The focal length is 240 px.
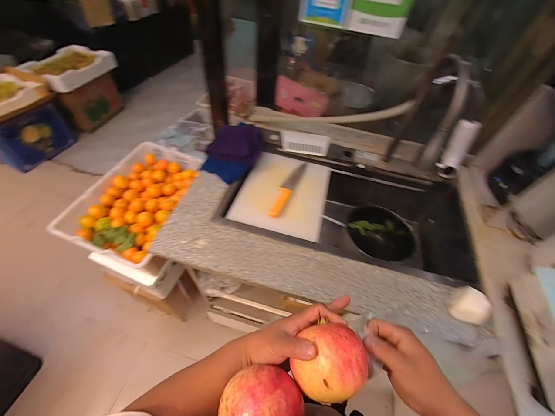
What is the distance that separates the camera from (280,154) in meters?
0.93

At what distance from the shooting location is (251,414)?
244 millimetres

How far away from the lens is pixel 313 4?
0.67 meters

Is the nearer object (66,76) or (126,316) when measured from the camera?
(126,316)

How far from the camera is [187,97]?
8.146 ft

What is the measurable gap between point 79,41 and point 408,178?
2.49 metres

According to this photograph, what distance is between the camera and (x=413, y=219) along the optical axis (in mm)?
1124

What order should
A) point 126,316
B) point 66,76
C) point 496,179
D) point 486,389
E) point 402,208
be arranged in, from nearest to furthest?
point 486,389, point 496,179, point 402,208, point 126,316, point 66,76

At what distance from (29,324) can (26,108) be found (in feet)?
4.32

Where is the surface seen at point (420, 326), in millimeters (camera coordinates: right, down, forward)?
(331, 275, 566)

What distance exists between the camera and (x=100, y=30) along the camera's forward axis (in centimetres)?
189.7

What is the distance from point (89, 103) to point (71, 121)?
197 millimetres

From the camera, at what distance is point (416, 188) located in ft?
3.15

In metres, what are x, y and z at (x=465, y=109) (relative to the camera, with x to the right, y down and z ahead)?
(0.578, -0.302, 0.750)

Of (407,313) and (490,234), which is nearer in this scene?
(407,313)

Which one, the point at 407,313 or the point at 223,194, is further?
the point at 223,194

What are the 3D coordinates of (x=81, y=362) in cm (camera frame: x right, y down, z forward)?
(-104.4, 82.3, 129.9)

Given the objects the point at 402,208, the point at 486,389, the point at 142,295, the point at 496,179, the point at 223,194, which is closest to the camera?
the point at 486,389

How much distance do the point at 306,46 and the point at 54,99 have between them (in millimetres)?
1853

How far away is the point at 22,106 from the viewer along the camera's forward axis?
153.8cm

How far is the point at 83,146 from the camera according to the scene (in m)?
1.95

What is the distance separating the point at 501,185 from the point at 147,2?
2845mm

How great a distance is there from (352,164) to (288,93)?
78.7cm
